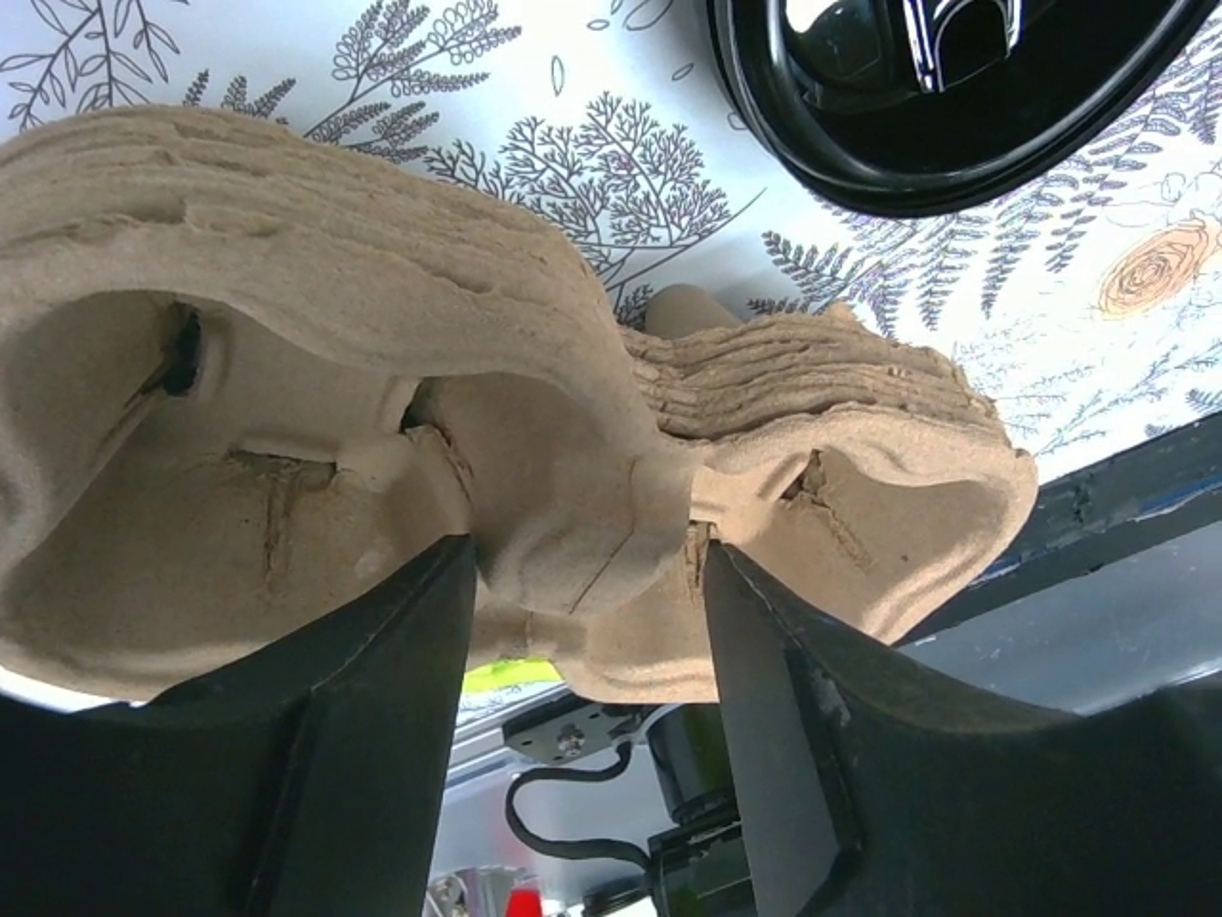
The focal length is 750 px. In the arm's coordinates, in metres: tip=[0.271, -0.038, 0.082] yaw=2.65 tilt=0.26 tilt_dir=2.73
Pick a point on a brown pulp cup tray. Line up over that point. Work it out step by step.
Brown pulp cup tray: at (384, 325)
Where the gripper would land: (589, 555)
Offset right in the picture ≈ -0.028 m
Offset up in the picture ≈ 0.058 m
Picture right, in the arm's axes = (cos(yaw), sin(yaw)) = (cos(2.65), sin(2.65)) = (-0.882, 0.472)
Picture up, in the arm's axes = (-sin(yaw), cos(yaw)) = (-0.472, -0.882)
Move = offset right × picture right + offset up × picture up = -0.028 × (-0.882, 0.472) + 0.058 × (-0.472, -0.882) = (-0.003, -0.064) m
Goal = tip + move = (0.271, -0.038) + (-0.003, -0.064) = (0.268, -0.102) m
Length of the move = √((-0.003)² + (-0.064)²) = 0.064 m
Lined up before moving (within 0.02 m)? 0.064 ≥ 0.02, so no
